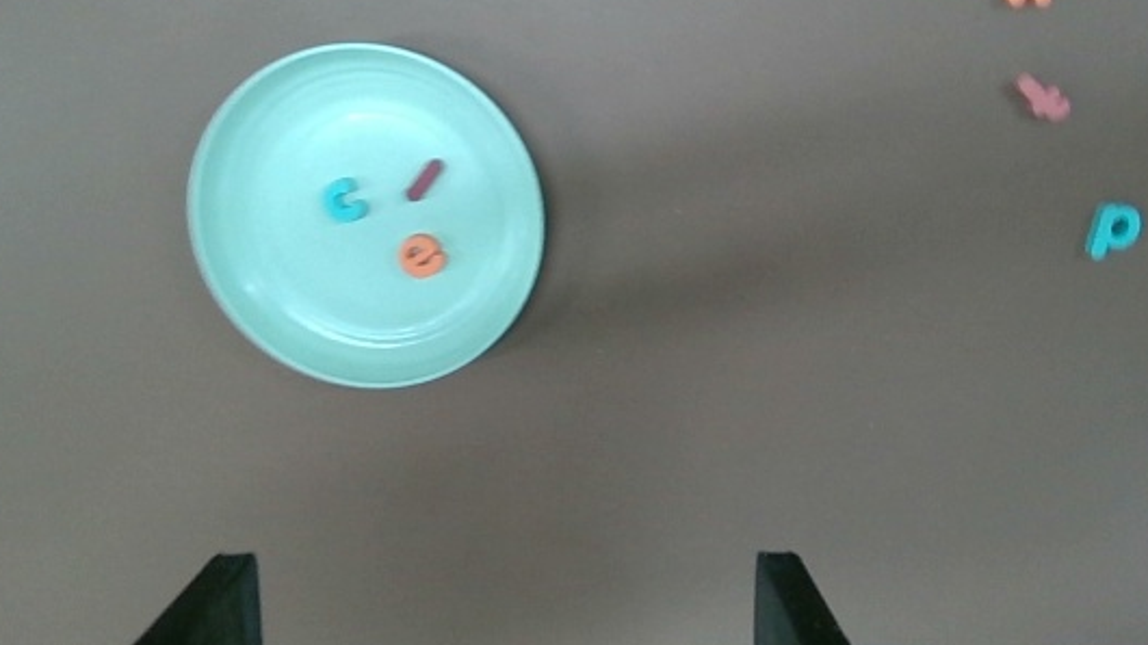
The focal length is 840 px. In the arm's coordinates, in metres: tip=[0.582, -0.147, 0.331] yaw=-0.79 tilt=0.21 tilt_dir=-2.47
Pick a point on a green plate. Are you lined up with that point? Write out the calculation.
Green plate: pixel (319, 152)
Spot straight below the gripper: (557, 192)
Error right in the picture ≈ -0.135 m
Error up in the picture ≈ 0.028 m
Picture right, in the arm's axes = (cos(yaw), sin(yaw)) = (cos(-0.79), sin(-0.79)) = (0.704, -0.710)
Picture up, in the arm's axes = (-sin(yaw), cos(yaw)) = (0.710, 0.704)
Move = error right × picture right + error up × picture up = -0.135 × (0.704, -0.710) + 0.028 × (0.710, 0.704) = (-0.075, 0.116) m
New position = tip + move = (0.582, -0.147) + (-0.075, 0.116) = (0.507, -0.031) m
Distance to move = √((-0.075)² + 0.116²) = 0.138 m
Lined up (within 0.02 m)? 0.138 ≥ 0.02, so no
